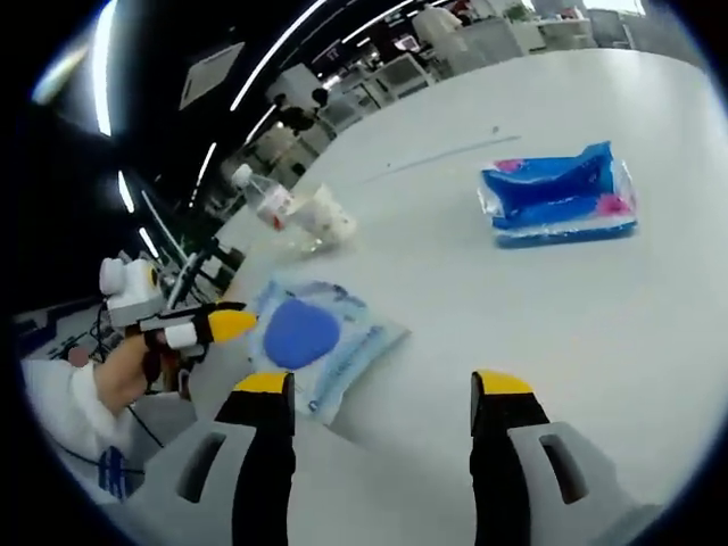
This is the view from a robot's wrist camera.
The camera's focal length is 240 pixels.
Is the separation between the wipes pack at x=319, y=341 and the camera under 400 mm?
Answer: yep
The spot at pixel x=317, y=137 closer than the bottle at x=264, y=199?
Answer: nope
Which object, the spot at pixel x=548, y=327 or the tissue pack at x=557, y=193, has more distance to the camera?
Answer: That's the tissue pack at x=557, y=193.
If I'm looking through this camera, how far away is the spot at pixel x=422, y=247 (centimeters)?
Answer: It's about 23.8 cm away.
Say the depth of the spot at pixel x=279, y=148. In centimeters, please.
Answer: Its depth is about 450.1 cm.
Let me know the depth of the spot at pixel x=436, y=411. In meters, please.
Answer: About 0.136 m from the camera.
